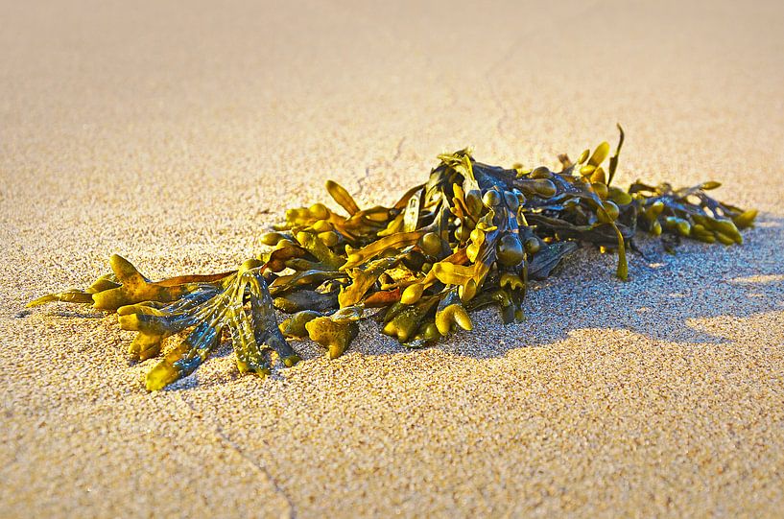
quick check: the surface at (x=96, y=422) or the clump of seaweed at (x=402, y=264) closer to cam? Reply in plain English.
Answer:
The surface at (x=96, y=422) sits closer.
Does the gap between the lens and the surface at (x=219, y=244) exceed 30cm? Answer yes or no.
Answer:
Yes
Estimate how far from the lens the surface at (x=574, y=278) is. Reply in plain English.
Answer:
Roughly 63.3cm from the viewpoint.
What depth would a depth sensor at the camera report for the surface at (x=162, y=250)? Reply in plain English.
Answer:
I'd estimate 66.8cm.
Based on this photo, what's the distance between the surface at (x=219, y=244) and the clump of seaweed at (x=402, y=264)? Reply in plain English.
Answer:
12.6cm
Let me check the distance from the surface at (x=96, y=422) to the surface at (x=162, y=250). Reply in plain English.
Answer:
Estimated: 17.5cm.
